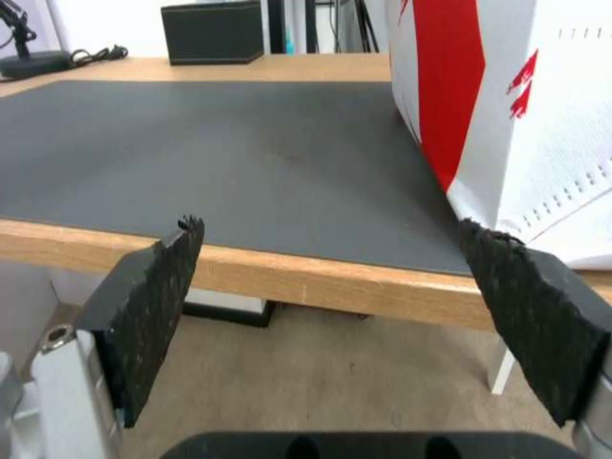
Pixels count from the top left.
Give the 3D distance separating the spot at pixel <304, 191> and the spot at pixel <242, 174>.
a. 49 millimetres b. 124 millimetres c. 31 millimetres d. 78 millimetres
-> d
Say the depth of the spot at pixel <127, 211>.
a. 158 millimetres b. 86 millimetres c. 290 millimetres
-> c
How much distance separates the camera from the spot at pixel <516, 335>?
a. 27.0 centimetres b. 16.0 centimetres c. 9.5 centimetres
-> c
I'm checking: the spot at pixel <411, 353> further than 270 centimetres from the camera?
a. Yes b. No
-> b
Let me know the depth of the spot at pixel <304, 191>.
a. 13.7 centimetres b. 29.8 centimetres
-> b
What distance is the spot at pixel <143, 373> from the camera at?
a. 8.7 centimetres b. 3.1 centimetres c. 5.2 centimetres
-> a
